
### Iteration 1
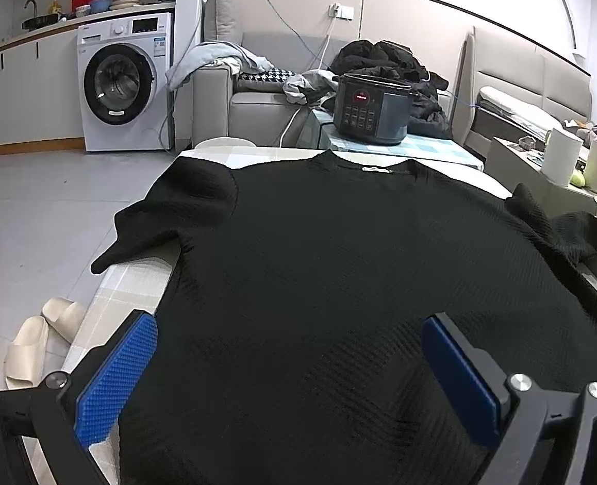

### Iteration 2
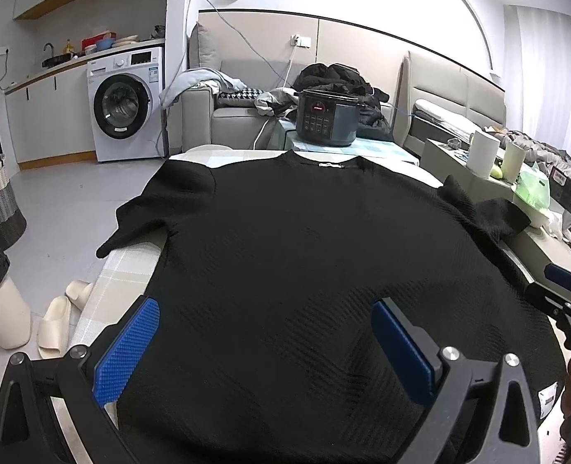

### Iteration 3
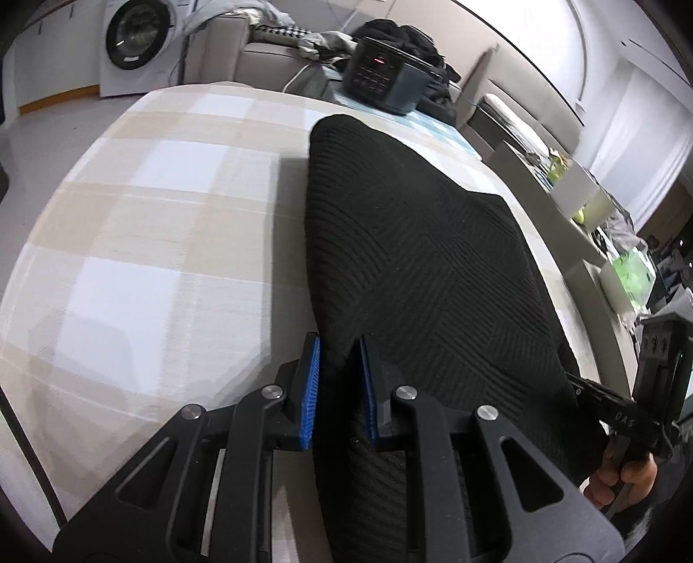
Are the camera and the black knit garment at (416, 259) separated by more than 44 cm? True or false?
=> False.
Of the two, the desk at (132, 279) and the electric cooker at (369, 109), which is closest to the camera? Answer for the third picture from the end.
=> The desk.
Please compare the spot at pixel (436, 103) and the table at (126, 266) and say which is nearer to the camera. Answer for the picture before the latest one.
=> The table at (126, 266).
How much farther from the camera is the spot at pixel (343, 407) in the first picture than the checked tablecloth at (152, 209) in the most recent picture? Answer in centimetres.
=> 7.0 cm.
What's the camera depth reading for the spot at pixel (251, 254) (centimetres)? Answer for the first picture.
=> 39.3 cm.
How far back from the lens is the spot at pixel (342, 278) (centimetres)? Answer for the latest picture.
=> 15.0 cm.
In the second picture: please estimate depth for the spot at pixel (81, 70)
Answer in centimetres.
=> 146.4 cm.
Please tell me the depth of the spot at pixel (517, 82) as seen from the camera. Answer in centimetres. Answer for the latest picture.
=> 183.6 cm.
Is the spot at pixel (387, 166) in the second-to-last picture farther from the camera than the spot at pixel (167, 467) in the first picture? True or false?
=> True.
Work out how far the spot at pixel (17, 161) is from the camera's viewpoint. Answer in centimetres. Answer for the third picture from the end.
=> 194.9 cm.
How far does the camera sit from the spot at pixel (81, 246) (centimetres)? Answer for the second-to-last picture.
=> 114.8 cm.
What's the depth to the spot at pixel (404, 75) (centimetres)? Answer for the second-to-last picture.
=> 234.1 cm.
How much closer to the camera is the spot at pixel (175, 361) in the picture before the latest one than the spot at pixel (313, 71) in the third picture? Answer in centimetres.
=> 97.2 cm.
